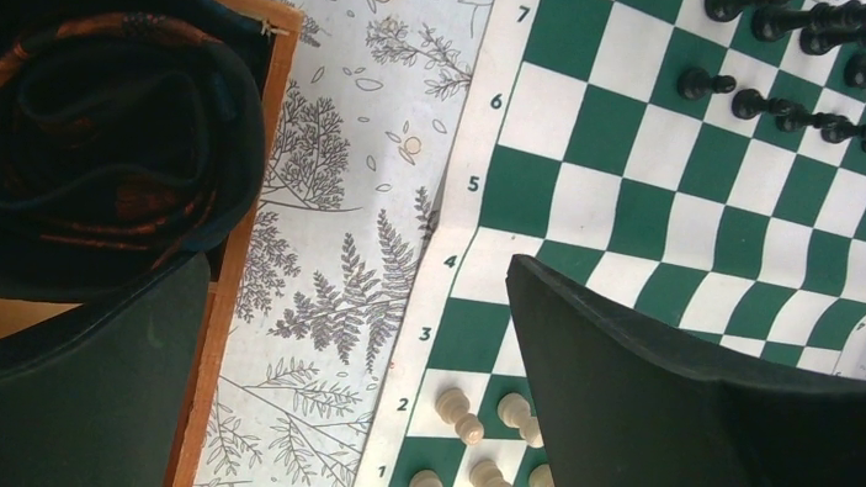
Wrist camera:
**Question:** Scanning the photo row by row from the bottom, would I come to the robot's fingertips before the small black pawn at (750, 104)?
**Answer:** Yes.

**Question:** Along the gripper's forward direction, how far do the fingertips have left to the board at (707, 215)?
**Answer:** The board: 9.1 centimeters.

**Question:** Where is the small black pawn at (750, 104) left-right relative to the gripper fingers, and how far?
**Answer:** My estimate is 19.2 centimeters to the right.

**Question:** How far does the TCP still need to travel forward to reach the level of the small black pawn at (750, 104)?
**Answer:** 12.0 centimeters in the pointing direction.

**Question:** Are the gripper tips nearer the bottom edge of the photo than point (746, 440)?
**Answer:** No.

